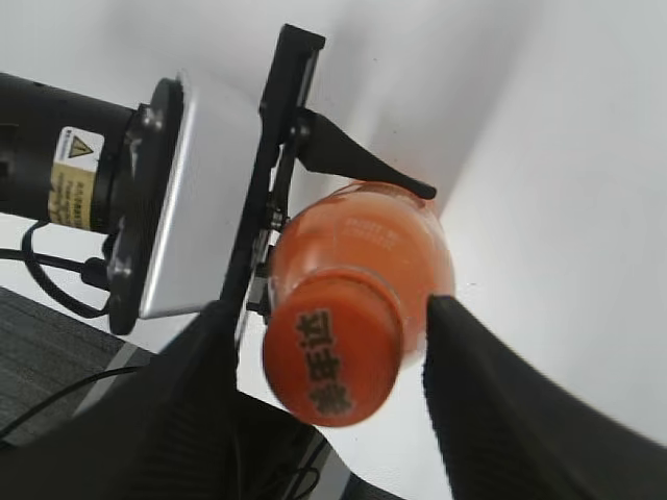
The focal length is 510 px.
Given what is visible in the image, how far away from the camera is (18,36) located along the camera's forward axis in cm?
36.6

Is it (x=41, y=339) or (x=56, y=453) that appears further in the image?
(x=41, y=339)

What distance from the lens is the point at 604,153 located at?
31.6cm

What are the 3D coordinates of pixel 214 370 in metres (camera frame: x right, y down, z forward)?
(-0.024, 0.027, 0.101)

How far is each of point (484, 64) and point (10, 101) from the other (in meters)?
0.254

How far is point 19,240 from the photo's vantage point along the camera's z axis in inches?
15.27

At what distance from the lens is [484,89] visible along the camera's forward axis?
0.322m

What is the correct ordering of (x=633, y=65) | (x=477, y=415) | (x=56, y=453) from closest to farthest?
(x=56, y=453), (x=477, y=415), (x=633, y=65)

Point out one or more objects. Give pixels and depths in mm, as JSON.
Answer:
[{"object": "cap", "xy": [331, 360], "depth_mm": 101}]

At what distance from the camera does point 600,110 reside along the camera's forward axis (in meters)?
0.313

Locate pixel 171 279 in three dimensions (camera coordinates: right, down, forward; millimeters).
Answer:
(-47, 14, 146)

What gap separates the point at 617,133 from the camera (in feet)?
1.026

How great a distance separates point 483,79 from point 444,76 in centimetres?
2.4

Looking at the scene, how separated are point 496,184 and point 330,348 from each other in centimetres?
25.6

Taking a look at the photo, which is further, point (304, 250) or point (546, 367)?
point (546, 367)

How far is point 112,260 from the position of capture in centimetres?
15.5

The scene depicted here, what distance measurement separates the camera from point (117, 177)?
193 millimetres

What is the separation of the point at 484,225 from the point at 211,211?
22.9 centimetres
